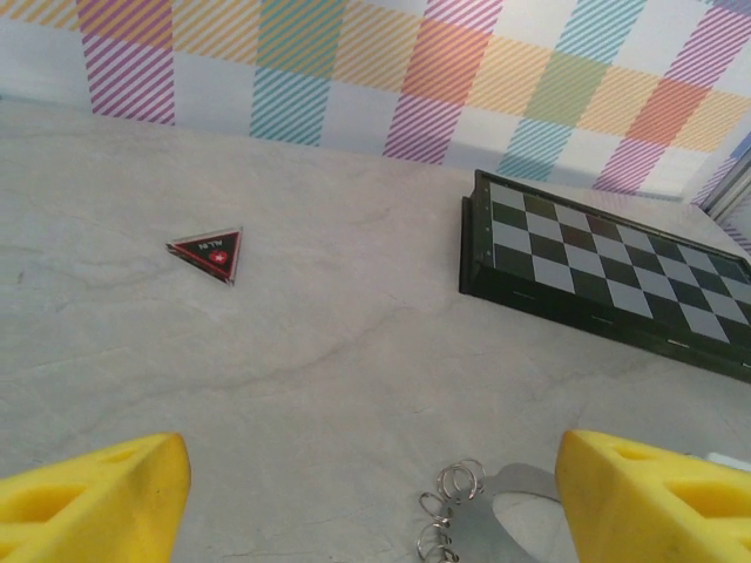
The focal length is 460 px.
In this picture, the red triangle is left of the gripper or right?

Left.

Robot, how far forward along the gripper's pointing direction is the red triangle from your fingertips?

0.296 metres.

